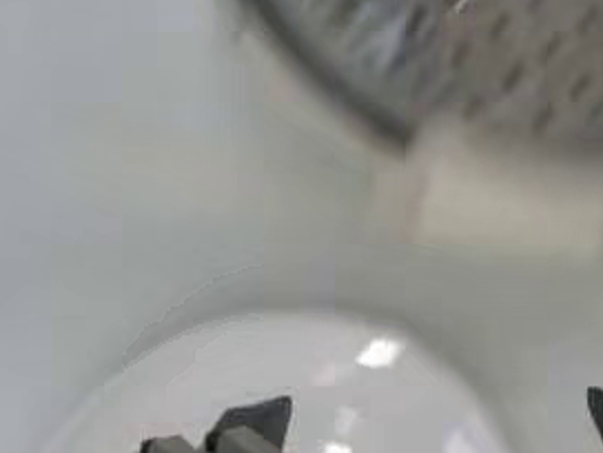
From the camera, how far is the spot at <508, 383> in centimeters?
47.8 centimeters
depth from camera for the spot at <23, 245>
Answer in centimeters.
44.4 centimeters
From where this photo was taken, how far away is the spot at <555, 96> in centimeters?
33.0 centimeters
